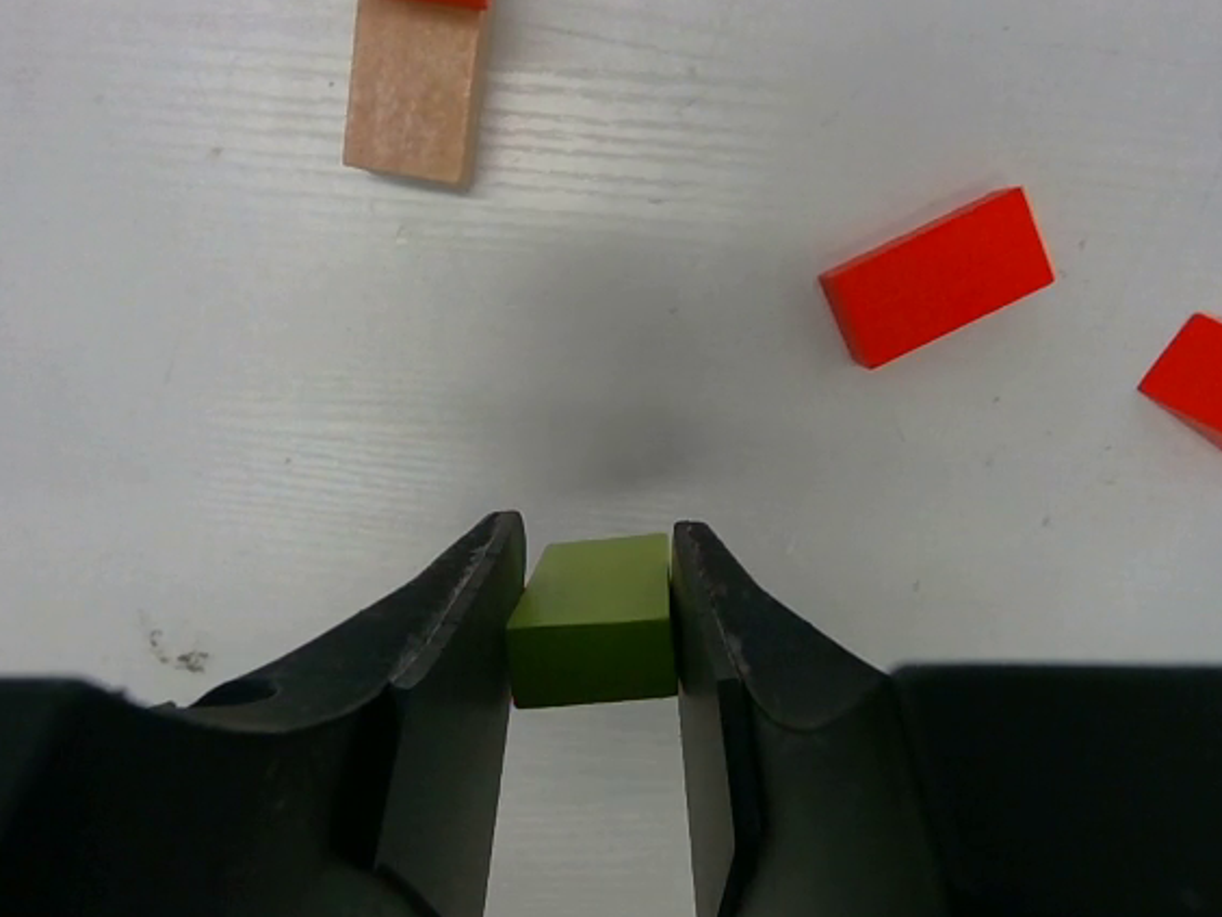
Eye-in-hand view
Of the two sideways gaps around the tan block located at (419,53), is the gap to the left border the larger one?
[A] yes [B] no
[B]
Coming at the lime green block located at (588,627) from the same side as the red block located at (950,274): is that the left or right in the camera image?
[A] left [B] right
[B]
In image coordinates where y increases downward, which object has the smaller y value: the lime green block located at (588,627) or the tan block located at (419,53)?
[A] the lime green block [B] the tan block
[B]
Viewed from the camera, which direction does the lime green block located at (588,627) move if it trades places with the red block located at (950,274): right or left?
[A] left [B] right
[B]
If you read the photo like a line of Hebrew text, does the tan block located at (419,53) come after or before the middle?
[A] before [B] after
[B]
